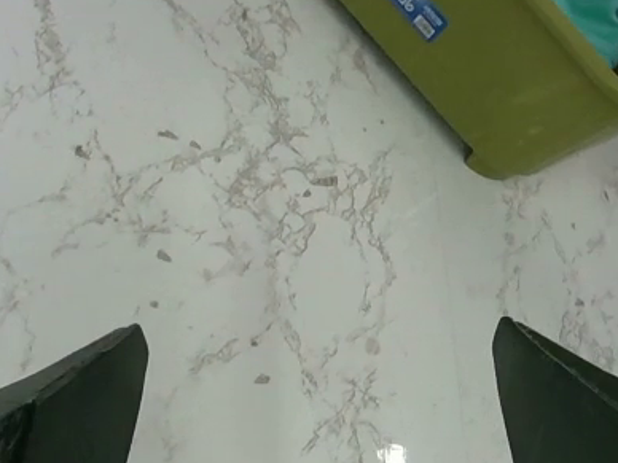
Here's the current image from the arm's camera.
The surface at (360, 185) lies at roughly 51 centimeters from the camera.
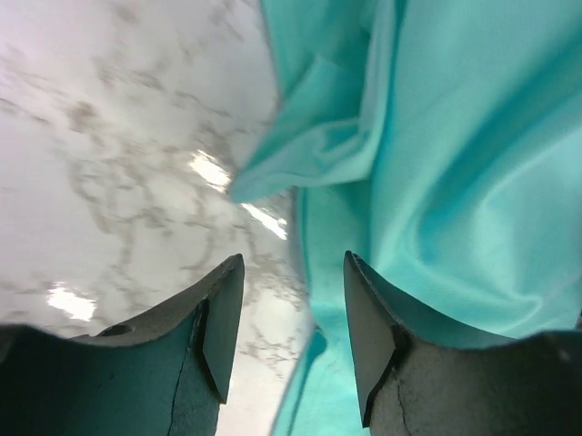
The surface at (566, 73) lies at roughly 14 centimeters from the camera.
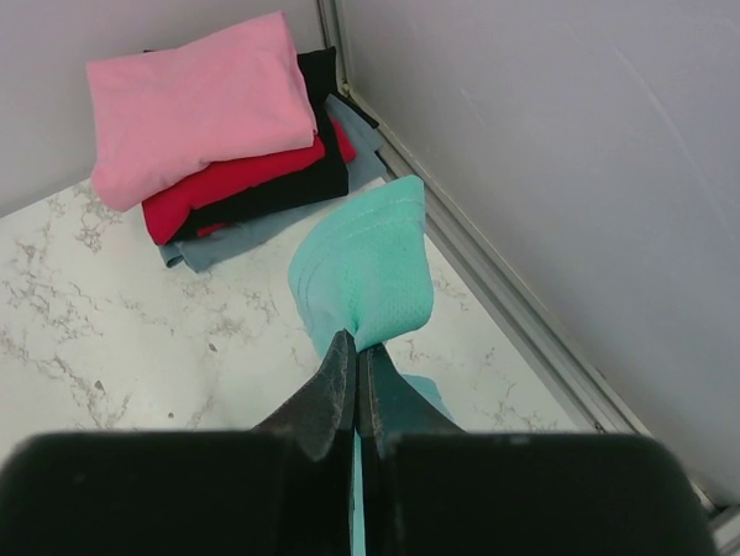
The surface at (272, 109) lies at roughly 50 centimeters from the camera.
